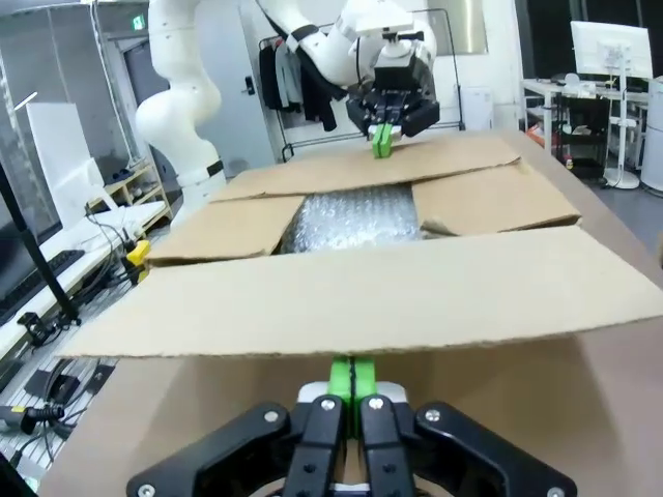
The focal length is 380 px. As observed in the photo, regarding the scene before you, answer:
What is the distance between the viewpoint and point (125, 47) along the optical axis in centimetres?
323.6

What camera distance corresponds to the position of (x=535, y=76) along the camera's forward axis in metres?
3.193

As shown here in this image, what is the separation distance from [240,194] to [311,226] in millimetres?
104

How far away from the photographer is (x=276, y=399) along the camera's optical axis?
277 millimetres

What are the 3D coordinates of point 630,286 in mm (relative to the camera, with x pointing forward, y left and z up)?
(140, -147, -13)

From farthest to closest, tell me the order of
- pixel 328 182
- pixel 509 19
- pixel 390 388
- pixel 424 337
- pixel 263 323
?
pixel 509 19
pixel 328 182
pixel 263 323
pixel 424 337
pixel 390 388

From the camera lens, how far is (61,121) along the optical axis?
892 mm

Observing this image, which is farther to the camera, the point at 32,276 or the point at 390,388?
the point at 32,276

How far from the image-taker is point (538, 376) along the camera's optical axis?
23.9 cm

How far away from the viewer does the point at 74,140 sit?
3.339 ft

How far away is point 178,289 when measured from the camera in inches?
8.99

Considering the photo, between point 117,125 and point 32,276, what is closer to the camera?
point 32,276

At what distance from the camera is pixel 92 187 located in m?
1.000

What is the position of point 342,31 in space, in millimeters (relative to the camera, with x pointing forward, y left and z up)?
(522, -16, 369)

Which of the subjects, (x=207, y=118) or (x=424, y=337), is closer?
(x=424, y=337)

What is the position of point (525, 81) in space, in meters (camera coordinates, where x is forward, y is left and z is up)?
(2.761, -1.750, 1.612)

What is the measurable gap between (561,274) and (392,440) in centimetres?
13.0

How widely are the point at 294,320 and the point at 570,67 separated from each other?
4.455 meters

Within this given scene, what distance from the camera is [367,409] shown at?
0.341 feet

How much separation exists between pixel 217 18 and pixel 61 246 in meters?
3.231

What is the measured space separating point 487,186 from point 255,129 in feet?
12.401

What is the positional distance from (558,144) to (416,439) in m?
2.934

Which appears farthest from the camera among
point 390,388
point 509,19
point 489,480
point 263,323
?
point 509,19
